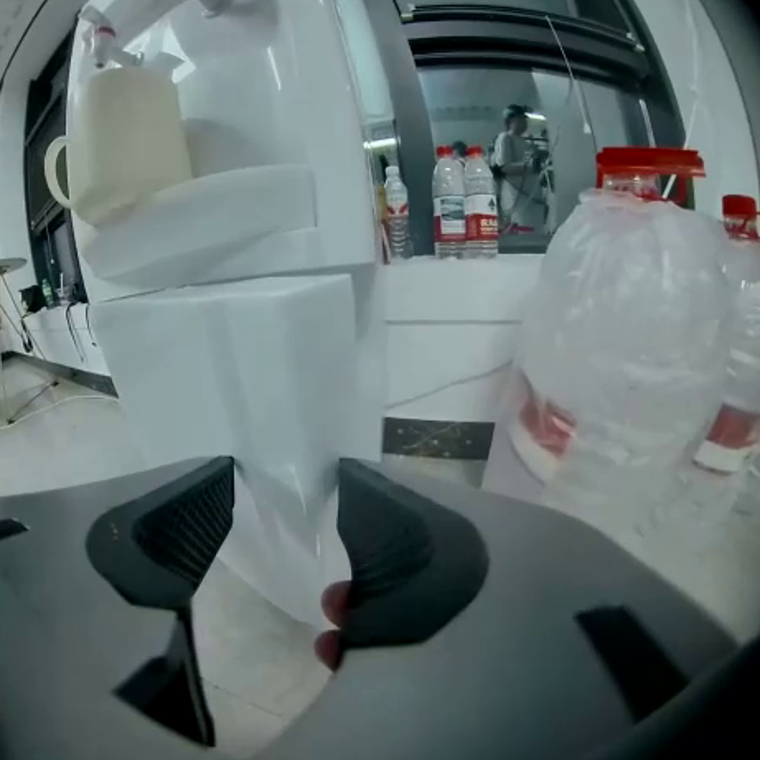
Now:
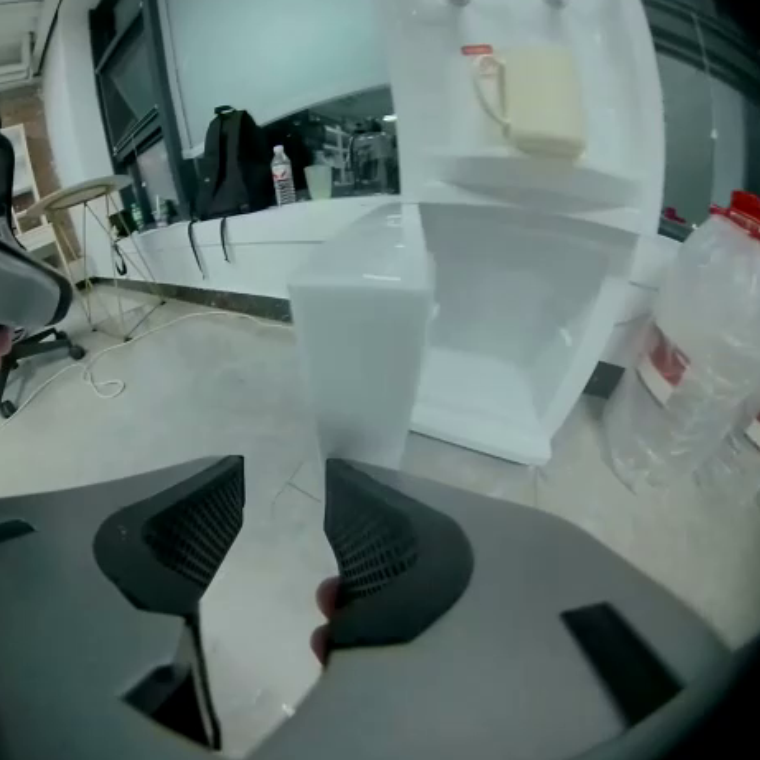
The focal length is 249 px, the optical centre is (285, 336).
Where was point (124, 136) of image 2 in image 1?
[40, 211]
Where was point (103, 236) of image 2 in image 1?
[14, 310]
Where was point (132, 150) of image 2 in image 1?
[45, 227]
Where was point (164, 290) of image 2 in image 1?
[59, 370]
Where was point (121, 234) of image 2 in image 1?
[29, 310]
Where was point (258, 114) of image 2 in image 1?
hidden
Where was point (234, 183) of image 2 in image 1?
hidden
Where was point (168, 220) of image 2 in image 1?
[69, 298]
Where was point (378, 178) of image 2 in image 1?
hidden
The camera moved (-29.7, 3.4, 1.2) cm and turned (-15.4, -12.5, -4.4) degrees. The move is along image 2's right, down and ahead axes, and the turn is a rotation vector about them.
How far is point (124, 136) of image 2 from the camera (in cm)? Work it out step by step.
Match in image 1: (40, 211)
Lens distortion: too large to triangulate
Depth ≈ 135.3 cm
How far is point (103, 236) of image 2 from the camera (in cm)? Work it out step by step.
Match in image 1: (14, 310)
Lens distortion: too large to triangulate
Depth ≈ 169.8 cm
